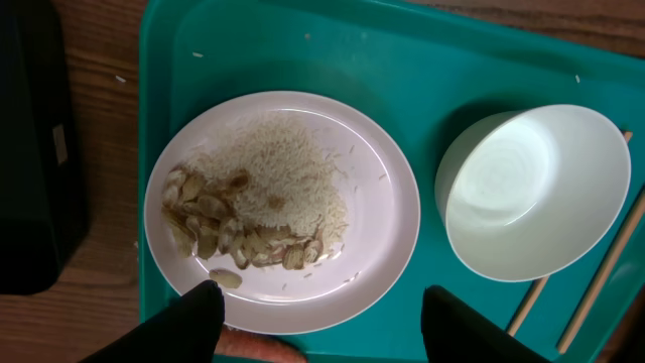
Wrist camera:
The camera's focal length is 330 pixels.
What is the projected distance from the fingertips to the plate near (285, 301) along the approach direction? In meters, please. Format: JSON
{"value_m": 0.127}
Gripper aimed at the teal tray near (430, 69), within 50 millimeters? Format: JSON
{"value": false}
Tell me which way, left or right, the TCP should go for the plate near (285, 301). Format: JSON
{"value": "left"}
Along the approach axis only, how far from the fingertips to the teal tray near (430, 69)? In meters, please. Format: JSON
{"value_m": 0.155}
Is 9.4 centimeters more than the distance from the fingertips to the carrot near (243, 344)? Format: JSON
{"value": false}
